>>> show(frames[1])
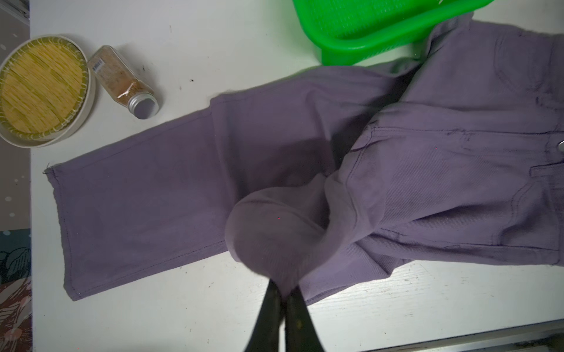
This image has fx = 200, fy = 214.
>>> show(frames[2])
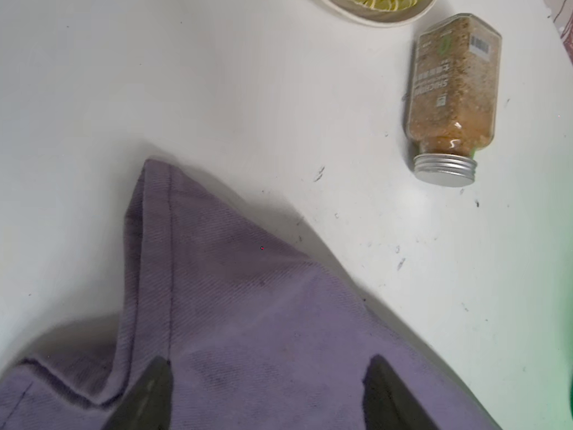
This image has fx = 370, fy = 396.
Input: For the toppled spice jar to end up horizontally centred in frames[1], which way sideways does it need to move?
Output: right
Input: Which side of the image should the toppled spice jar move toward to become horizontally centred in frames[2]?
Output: left
